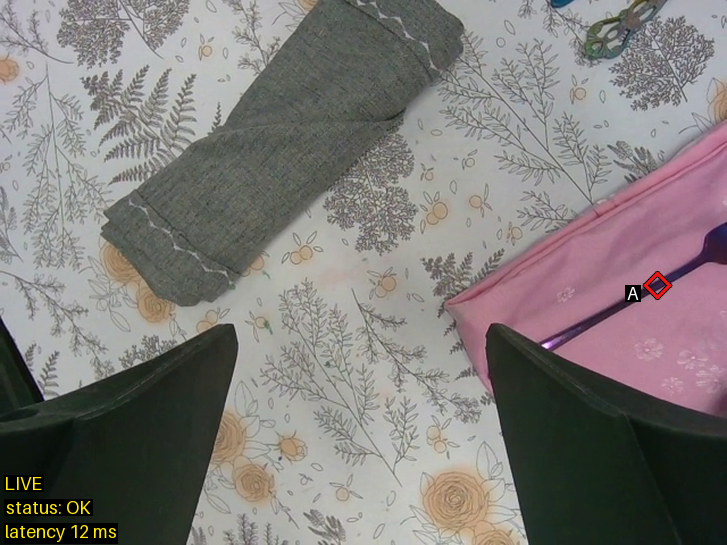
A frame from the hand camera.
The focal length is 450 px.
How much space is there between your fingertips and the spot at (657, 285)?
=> roughly 23 cm
